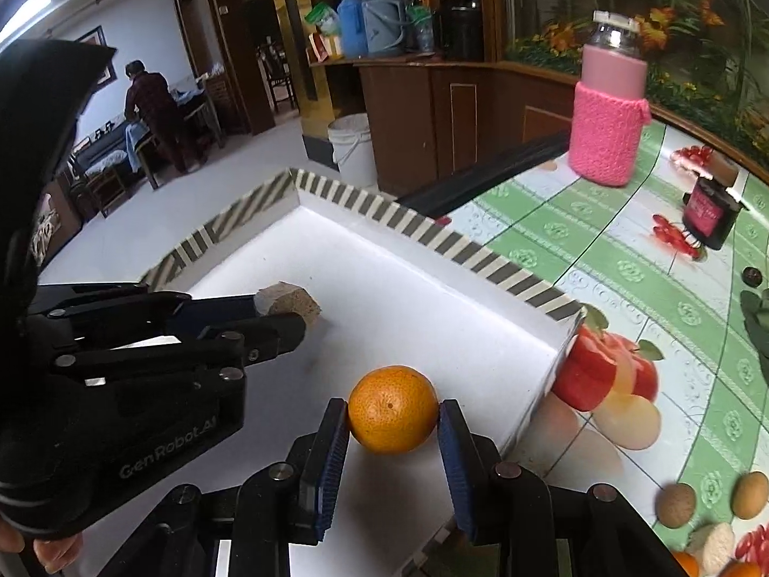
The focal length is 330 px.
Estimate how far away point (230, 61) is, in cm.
222.9
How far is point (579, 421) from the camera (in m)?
0.143
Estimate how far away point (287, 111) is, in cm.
324.9
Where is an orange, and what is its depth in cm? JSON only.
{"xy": [392, 409], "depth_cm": 10.7}
